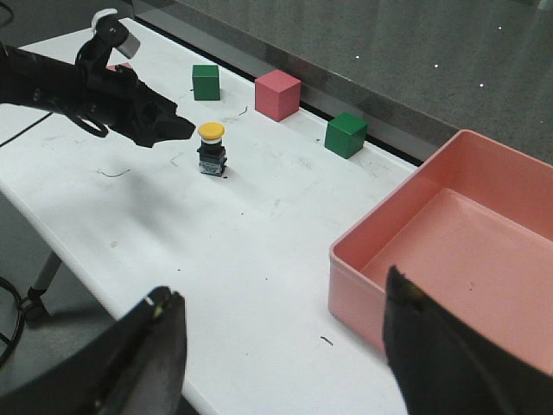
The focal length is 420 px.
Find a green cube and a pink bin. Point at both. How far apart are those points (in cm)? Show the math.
Green cube: pixel (346, 130), depth ~ 67.1 cm
Pink bin: pixel (465, 228), depth ~ 58.6 cm
Offset in the image plane ~ 20.9 cm
Depth offset = 67.1 - 58.6 = 8.5 cm
Distance = sqrt(offset in the image plane**2 + depth offset**2) = sqrt(20.9**2 + 8.5**2) = 22.6 cm
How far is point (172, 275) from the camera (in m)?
0.515
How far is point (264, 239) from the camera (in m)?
0.563
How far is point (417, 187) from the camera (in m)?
0.544
